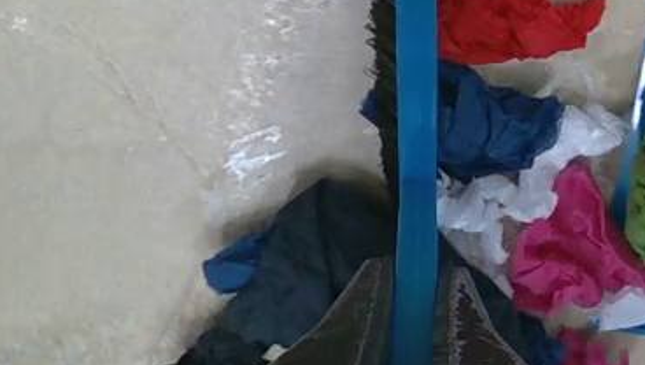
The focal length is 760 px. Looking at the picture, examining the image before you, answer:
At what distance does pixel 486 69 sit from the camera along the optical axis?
0.227 meters

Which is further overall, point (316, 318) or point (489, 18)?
point (316, 318)

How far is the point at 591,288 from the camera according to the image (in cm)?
24.0

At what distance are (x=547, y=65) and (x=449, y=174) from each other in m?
0.045

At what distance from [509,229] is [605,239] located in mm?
32

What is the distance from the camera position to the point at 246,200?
0.265m

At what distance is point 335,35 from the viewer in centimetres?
22.8

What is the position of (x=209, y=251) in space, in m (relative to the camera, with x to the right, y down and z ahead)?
(-0.038, 0.024, 0.279)

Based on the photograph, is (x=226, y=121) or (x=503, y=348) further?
(x=226, y=121)

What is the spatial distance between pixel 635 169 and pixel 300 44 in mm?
113

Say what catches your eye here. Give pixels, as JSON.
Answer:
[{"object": "blue brush", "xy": [414, 165]}]

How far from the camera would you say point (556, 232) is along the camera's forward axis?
0.238 meters

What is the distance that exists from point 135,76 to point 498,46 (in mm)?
112

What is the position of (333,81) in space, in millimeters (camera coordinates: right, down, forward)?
(4, -31, 236)

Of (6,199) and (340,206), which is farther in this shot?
(6,199)

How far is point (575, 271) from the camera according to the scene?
23.8 cm

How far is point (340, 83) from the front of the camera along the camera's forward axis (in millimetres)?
237

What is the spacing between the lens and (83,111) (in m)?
0.254
